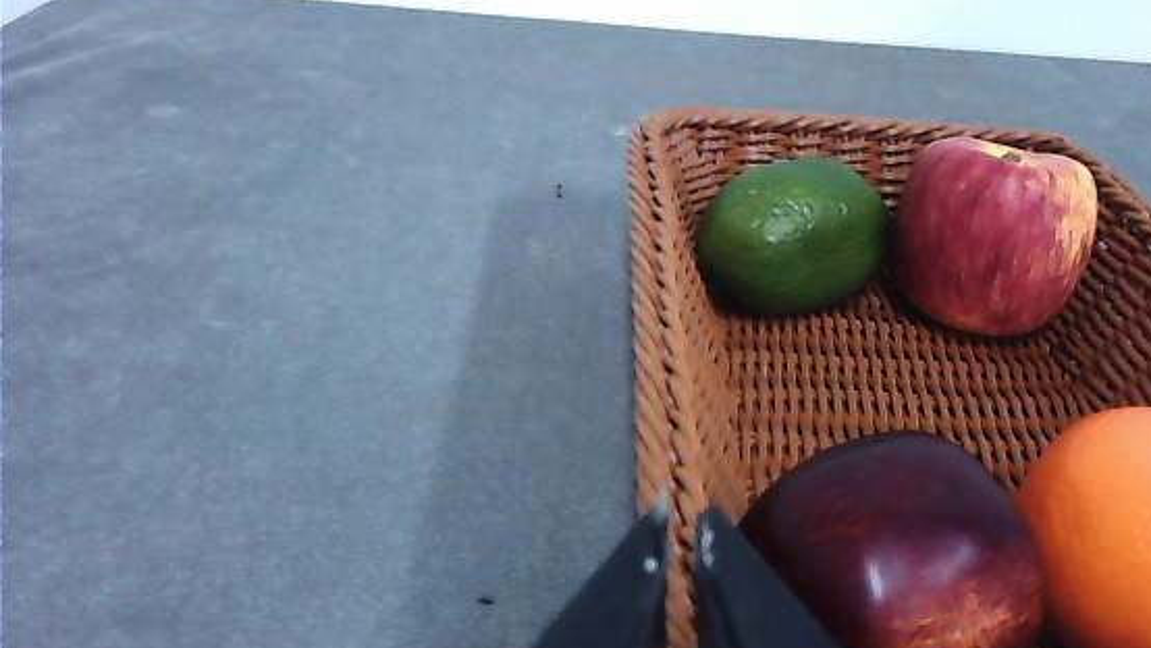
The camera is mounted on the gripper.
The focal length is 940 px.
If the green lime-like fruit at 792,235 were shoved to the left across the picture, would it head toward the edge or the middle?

the middle

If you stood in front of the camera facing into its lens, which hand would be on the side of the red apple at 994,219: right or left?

left

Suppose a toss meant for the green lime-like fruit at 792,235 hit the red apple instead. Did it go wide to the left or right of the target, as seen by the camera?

right

